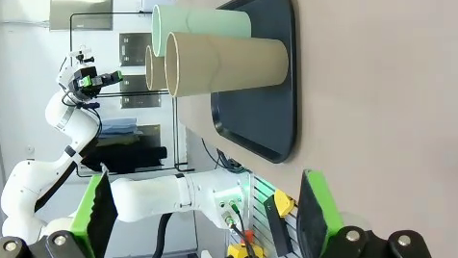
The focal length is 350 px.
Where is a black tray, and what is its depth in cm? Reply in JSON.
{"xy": [256, 117], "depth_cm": 56.7}
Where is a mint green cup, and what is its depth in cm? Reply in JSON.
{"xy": [170, 18], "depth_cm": 53.0}
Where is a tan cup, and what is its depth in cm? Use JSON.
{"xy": [204, 64], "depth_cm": 42.4}
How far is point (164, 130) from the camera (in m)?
4.30
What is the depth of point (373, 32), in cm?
31.1
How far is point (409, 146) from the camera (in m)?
0.27
